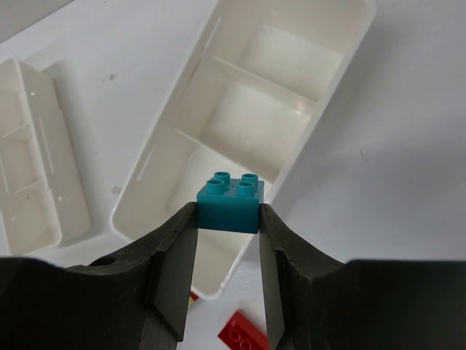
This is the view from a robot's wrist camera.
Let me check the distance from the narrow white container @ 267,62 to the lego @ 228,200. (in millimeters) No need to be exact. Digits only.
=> 255
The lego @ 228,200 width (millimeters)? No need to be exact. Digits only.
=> 32
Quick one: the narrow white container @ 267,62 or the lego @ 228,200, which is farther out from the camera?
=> narrow white container
